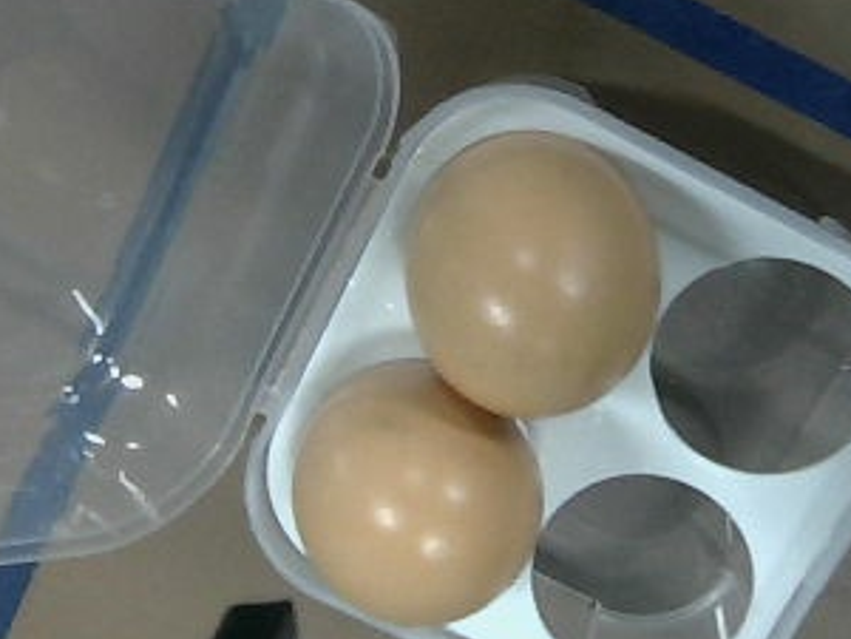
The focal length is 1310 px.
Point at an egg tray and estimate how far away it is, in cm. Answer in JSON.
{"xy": [710, 489], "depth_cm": 23.8}
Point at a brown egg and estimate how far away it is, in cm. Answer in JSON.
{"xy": [415, 484], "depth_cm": 20.9}
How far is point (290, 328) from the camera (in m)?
0.252
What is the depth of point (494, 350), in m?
0.204
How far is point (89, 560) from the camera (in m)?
0.280
